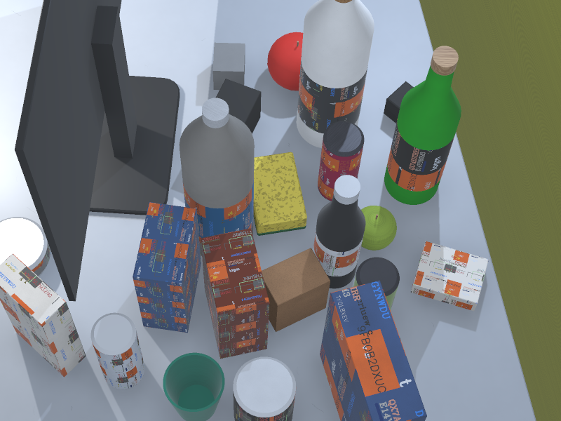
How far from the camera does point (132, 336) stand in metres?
1.32

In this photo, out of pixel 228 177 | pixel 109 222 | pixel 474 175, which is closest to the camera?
pixel 228 177

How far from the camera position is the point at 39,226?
58.71 inches

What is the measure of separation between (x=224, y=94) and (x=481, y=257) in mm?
413

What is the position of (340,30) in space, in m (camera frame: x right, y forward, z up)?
(0.073, 1.371, 0.218)

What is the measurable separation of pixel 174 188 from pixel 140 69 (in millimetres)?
204

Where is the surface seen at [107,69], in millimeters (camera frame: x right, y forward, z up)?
(-211, 1376, 171)

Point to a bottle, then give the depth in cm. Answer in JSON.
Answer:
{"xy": [340, 232], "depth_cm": 136.3}

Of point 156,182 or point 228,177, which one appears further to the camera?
point 156,182

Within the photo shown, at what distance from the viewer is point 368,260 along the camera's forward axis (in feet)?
4.50

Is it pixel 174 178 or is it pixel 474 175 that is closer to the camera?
pixel 174 178

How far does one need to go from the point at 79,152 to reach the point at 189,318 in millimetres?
282

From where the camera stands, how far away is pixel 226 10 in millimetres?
1701

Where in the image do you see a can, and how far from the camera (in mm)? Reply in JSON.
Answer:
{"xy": [118, 350], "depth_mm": 1311}

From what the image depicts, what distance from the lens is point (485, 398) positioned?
143.6cm

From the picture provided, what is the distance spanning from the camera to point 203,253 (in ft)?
4.44

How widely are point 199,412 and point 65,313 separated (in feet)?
0.65

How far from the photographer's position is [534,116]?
6.042 feet

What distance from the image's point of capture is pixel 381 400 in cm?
121.8
